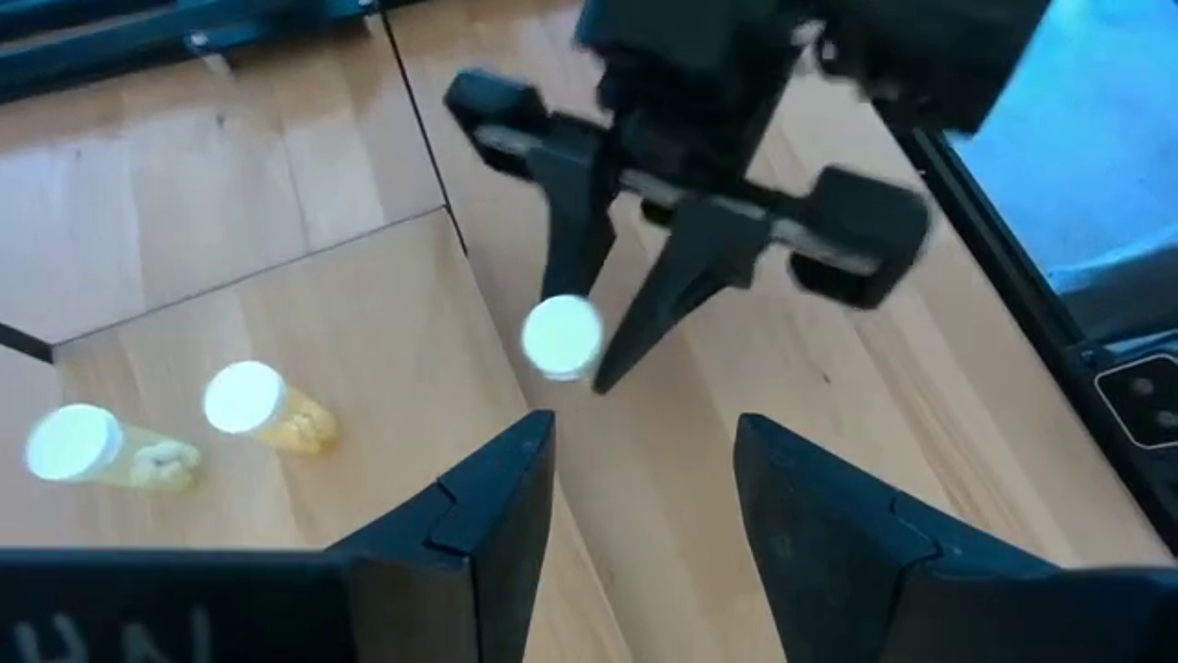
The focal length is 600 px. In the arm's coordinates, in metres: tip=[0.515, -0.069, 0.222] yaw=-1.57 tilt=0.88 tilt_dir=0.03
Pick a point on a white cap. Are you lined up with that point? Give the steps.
White cap: at (562, 337)
Going straight down, the gripper lands at: (632, 592)
Offset right in the image ≈ -0.023 m
Offset up in the image ≈ 0.061 m
Image right, in the arm's axes = (cos(yaw), sin(yaw)) = (cos(-1.57), sin(-1.57)) = (0.001, -1.000)
Image up, in the arm's axes = (-sin(yaw), cos(yaw)) = (1.000, 0.001)
Move = offset right × image right + offset up × image up = -0.023 × (0.001, -1.000) + 0.061 × (1.000, 0.001) = (0.061, 0.023) m
New position = tip + move = (0.515, -0.069) + (0.061, 0.023) = (0.576, -0.046) m
Distance to move = √(0.061² + 0.023²) = 0.065 m
Lined up (within 0.02 m)? 0.065 ≥ 0.02, so no
